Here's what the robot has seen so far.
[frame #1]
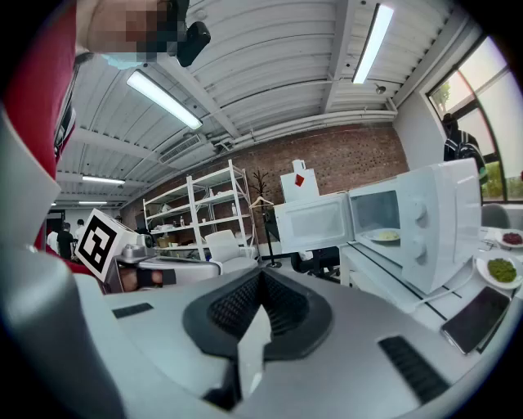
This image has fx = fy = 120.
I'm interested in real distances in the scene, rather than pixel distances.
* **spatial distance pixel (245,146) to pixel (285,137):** 0.88 m
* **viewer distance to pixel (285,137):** 2.40 m
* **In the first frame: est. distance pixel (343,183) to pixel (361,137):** 1.14 m
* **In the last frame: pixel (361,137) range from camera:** 1.97 m
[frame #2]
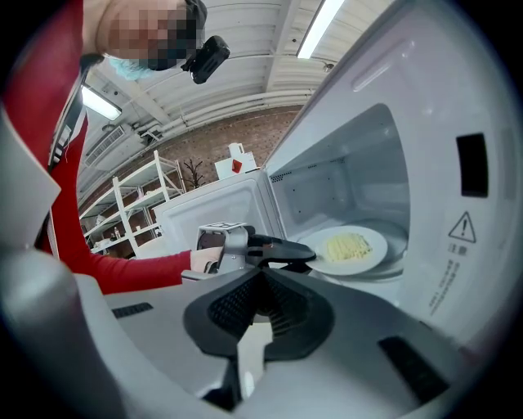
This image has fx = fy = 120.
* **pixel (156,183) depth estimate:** 1.77 m
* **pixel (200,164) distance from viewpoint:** 2.05 m
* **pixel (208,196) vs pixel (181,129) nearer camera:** Pixel (208,196)
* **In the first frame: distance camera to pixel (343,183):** 2.10 m
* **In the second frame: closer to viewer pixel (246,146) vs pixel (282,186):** Pixel (282,186)
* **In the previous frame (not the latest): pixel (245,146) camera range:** 2.55 m
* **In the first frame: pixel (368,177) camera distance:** 1.96 m
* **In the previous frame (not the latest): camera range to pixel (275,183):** 2.44 m
